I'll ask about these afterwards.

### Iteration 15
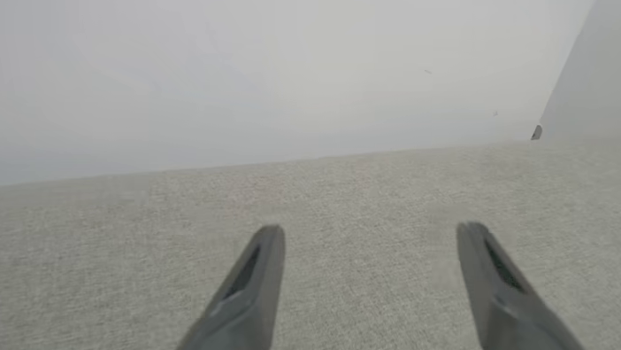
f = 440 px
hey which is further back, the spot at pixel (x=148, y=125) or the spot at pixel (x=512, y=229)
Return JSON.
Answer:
{"result": "spot at pixel (x=148, y=125)"}
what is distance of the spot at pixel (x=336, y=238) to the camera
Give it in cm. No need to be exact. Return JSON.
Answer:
{"result_cm": 25}
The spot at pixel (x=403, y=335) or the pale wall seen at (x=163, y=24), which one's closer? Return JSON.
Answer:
{"result": "spot at pixel (x=403, y=335)"}

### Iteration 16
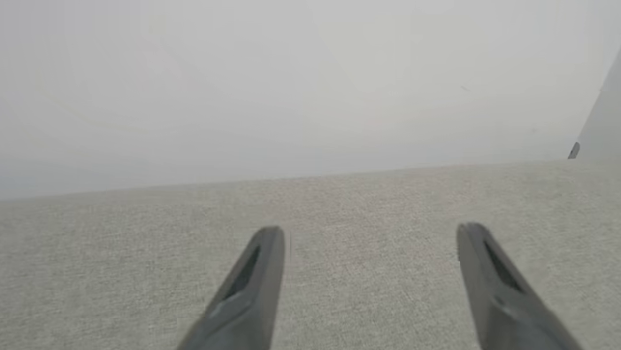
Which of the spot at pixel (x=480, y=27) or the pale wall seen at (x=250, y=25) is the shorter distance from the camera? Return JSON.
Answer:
{"result": "pale wall seen at (x=250, y=25)"}
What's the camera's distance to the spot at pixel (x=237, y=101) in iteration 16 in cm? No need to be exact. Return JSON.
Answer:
{"result_cm": 47}

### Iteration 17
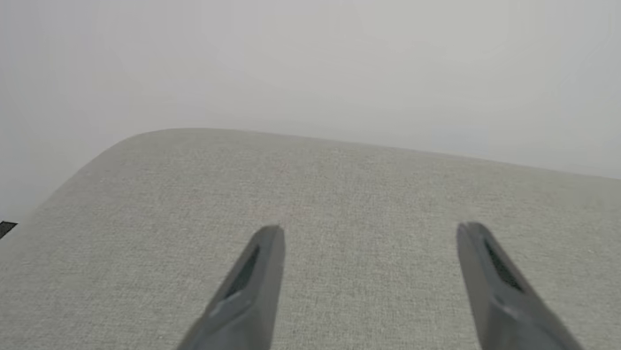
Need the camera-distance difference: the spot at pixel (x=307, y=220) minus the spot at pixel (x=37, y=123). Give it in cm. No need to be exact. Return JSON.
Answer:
{"result_cm": -40}

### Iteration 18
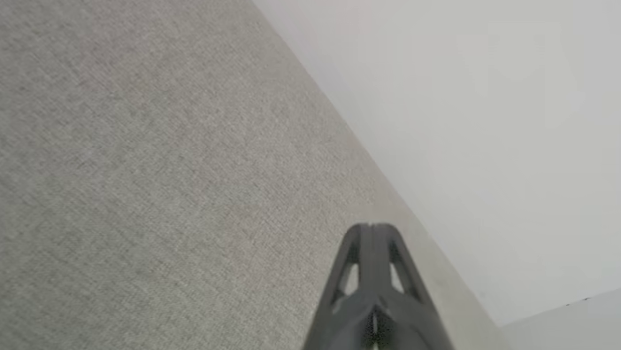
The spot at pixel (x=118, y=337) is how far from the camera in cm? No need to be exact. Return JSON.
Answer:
{"result_cm": 17}
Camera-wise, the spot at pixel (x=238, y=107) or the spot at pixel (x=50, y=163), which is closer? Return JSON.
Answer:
{"result": "spot at pixel (x=50, y=163)"}
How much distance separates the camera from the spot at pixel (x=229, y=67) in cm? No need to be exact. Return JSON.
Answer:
{"result_cm": 31}
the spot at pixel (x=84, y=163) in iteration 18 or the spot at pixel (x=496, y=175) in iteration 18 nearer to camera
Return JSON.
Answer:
{"result": "spot at pixel (x=84, y=163) in iteration 18"}
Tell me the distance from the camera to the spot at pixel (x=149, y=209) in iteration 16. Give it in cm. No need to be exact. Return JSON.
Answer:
{"result_cm": 31}
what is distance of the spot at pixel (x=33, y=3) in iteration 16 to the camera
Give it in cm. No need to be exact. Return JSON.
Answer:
{"result_cm": 37}
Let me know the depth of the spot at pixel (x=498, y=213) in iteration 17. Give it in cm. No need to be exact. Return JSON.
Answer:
{"result_cm": 37}
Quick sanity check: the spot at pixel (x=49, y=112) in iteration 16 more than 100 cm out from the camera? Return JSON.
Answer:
{"result": false}
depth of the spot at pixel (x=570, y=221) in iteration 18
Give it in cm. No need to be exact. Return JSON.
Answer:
{"result_cm": 67}
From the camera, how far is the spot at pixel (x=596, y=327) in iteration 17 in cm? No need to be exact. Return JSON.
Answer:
{"result_cm": 26}
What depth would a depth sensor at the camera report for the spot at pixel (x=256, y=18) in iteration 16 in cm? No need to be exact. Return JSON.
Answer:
{"result_cm": 43}
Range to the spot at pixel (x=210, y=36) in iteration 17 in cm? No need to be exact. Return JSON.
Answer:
{"result_cm": 63}
